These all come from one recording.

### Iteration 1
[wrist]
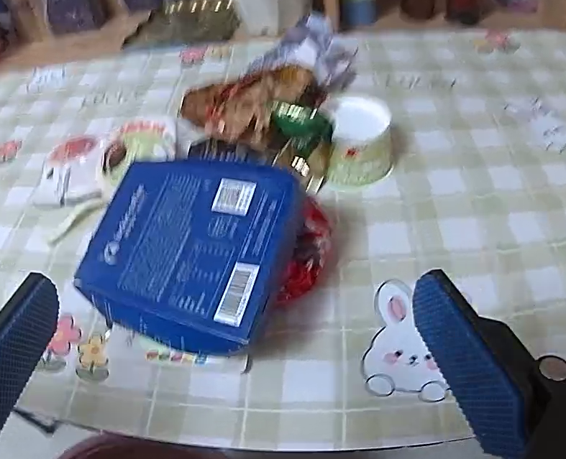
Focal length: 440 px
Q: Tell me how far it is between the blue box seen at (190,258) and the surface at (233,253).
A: Approx. 3.0 cm

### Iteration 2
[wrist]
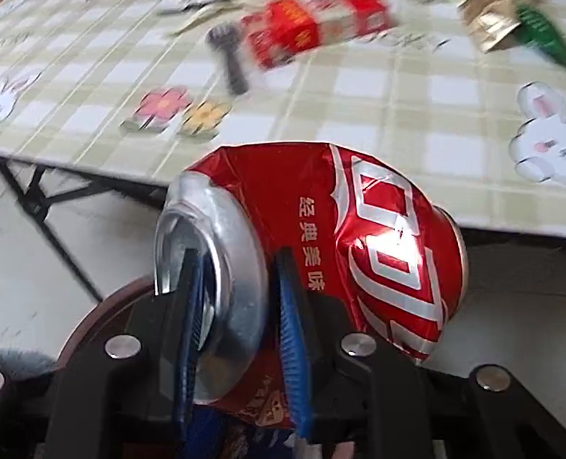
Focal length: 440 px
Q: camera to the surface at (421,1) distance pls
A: Approx. 35.3 cm
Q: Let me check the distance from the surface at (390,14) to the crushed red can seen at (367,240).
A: Approx. 28.8 cm

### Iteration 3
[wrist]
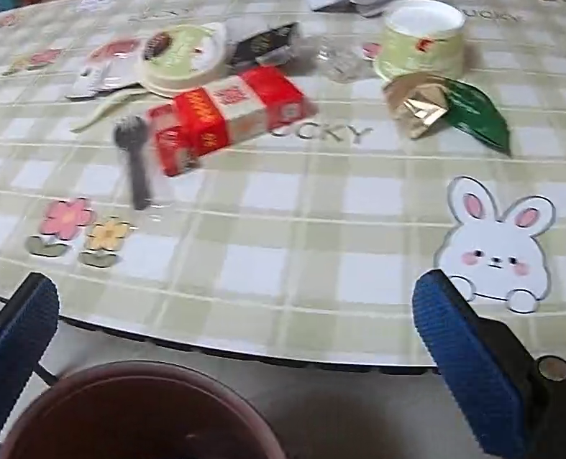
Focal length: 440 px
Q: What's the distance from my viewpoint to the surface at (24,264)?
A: Approx. 25.6 cm
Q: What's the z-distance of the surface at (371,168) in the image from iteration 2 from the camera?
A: Approx. 14.5 cm
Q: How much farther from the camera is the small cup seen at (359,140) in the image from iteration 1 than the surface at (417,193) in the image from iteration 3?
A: 10.4 cm

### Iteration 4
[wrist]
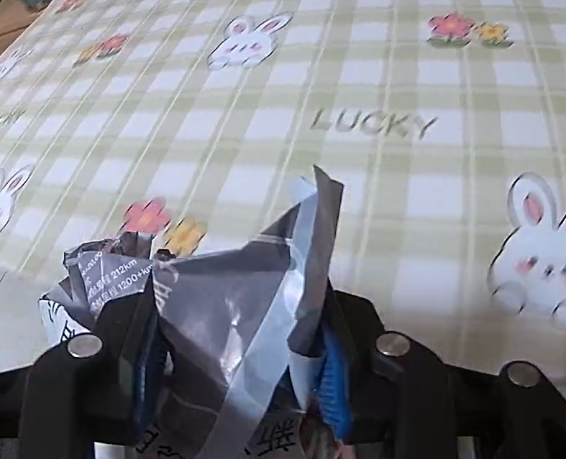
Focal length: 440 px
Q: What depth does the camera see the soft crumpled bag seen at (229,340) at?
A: Approx. 9.1 cm
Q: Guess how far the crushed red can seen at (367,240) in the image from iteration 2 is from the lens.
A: Approx. 13.6 cm
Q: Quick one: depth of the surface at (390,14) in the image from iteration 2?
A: Approx. 34.3 cm
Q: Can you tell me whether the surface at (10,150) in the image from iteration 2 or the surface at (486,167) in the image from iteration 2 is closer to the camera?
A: The surface at (486,167) in the image from iteration 2
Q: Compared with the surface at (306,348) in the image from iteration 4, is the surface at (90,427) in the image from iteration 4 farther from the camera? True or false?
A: False
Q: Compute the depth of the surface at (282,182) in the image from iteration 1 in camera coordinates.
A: Approx. 29.1 cm
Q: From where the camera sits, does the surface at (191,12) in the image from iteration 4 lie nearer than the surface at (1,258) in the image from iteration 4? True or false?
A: False
